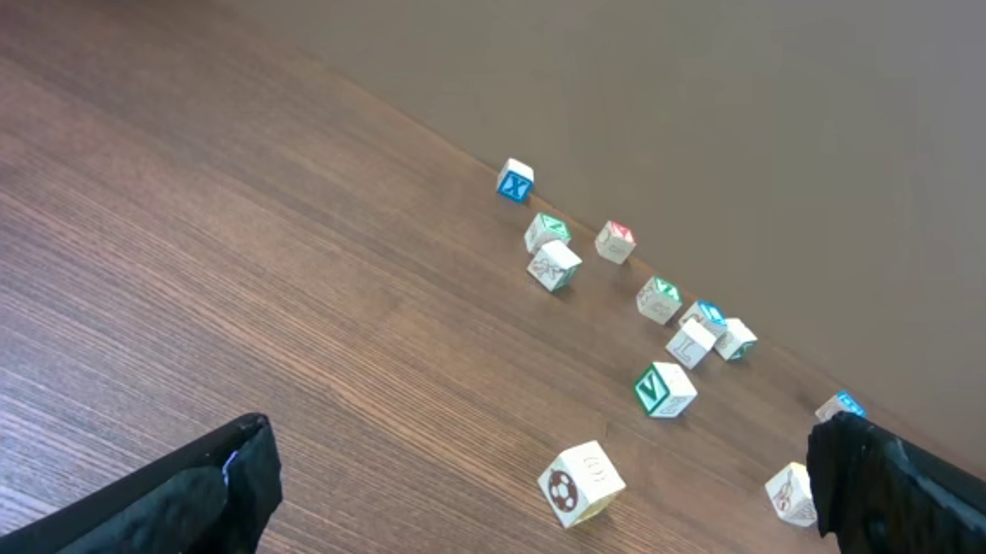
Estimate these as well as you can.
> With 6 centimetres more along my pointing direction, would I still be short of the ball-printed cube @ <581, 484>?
yes
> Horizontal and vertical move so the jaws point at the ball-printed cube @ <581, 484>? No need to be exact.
right 1 centimetre, down 17 centimetres
